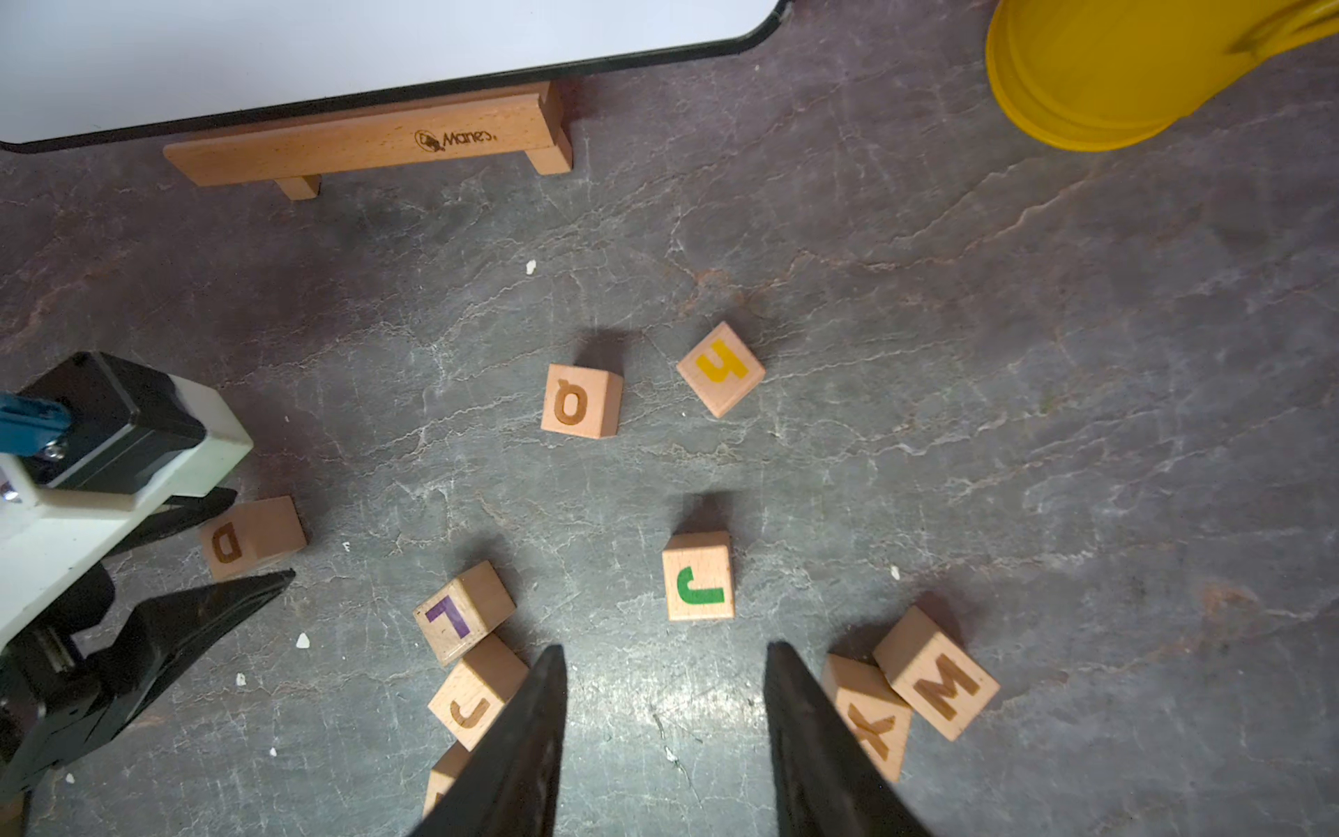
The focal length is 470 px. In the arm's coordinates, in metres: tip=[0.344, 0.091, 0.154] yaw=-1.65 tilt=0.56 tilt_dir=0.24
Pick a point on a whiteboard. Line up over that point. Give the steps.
Whiteboard: at (127, 68)
Going straight down, the gripper lands at: (714, 552)
Error right in the picture: about -0.255 m
Error up in the picture: about 0.198 m
Picture right, in the arm's axes = (cos(yaw), sin(yaw)) = (cos(-1.65), sin(-1.65)) = (-0.079, -0.997)
Picture up, in the arm's axes = (-sin(yaw), cos(yaw)) = (0.997, -0.079)
Move = error right * picture right + error up * picture up = -0.255 * (-0.079, -0.997) + 0.198 * (0.997, -0.079) = (0.218, 0.239) m
Goal = tip + move = (0.344, 0.091) + (0.218, 0.239) = (0.562, 0.330) m
Distance to move = sqrt(0.218^2 + 0.239^2) = 0.323 m
Already lined up (within 0.02 m)? 0.323 >= 0.02, so no
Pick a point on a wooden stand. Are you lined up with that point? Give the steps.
Wooden stand: at (504, 120)
Going straight down, the gripper lands at: (714, 552)
Error right in the picture: about -0.085 m
Error up in the picture: about 0.171 m
Picture right, in the arm's axes = (cos(yaw), sin(yaw)) = (cos(-1.65), sin(-1.65)) = (-0.079, -0.997)
Picture up, in the arm's axes = (-sin(yaw), cos(yaw)) = (0.997, -0.079)
Move = error right * picture right + error up * picture up = -0.085 * (-0.079, -0.997) + 0.171 * (0.997, -0.079) = (0.177, 0.071) m
Goal = tip + move = (0.344, 0.091) + (0.177, 0.071) = (0.521, 0.162) m
Distance to move = sqrt(0.177^2 + 0.071^2) = 0.191 m
Lined up (within 0.02 m)? 0.191 >= 0.02, so no
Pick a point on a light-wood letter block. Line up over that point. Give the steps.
Light-wood letter block: at (932, 672)
Going straight down, the gripper lands at: (714, 552)
Error right in the picture: about 0.089 m
Error up in the picture: about -0.042 m
Picture right, in the arm's axes = (cos(yaw), sin(yaw)) = (cos(-1.65), sin(-1.65)) = (-0.079, -0.997)
Picture up, in the arm's axes = (-sin(yaw), cos(yaw)) = (0.997, -0.079)
Move = error right * picture right + error up * picture up = 0.089 * (-0.079, -0.997) + (-0.042) * (0.997, -0.079) = (-0.049, -0.085) m
Goal = tip + move = (0.344, 0.091) + (-0.049, -0.085) = (0.295, 0.006) m
Distance to move = sqrt((-0.049)^2 + (-0.085)^2) = 0.098 m
Already lined up (within 0.02 m)? 0.098 >= 0.02, so no
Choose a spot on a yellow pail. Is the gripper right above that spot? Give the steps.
Yellow pail: at (1099, 71)
Going straight down, the gripper lands at: (714, 552)
Error right in the picture: about 0.148 m
Error up in the picture: about 0.176 m
Picture right, in the arm's axes = (cos(yaw), sin(yaw)) = (cos(-1.65), sin(-1.65)) = (-0.079, -0.997)
Picture up, in the arm's axes = (-sin(yaw), cos(yaw)) = (0.997, -0.079)
Move = error right * picture right + error up * picture up = 0.148 * (-0.079, -0.997) + 0.176 * (0.997, -0.079) = (0.164, -0.161) m
Goal = tip + move = (0.344, 0.091) + (0.164, -0.161) = (0.508, -0.070) m
Distance to move = sqrt(0.164^2 + (-0.161)^2) = 0.230 m
Lined up (within 0.02 m)? 0.230 >= 0.02, so no
